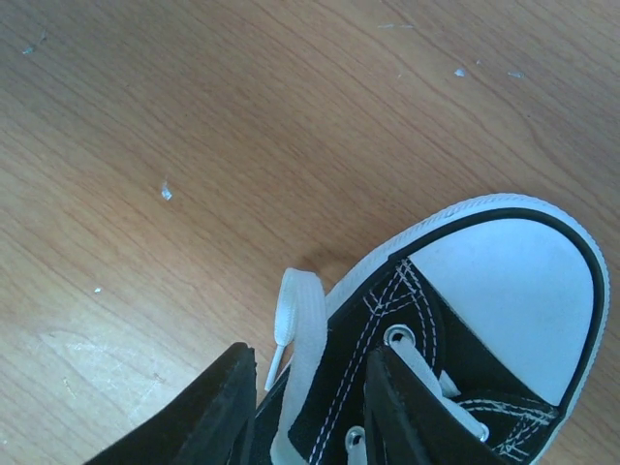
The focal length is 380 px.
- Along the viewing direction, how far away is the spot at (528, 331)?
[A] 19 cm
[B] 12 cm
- [B]
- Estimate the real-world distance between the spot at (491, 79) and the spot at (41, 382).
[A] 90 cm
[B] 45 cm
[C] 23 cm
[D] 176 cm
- [C]
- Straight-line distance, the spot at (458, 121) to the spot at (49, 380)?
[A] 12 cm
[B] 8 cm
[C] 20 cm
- [C]
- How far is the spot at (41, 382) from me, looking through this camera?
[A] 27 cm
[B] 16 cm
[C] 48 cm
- [B]
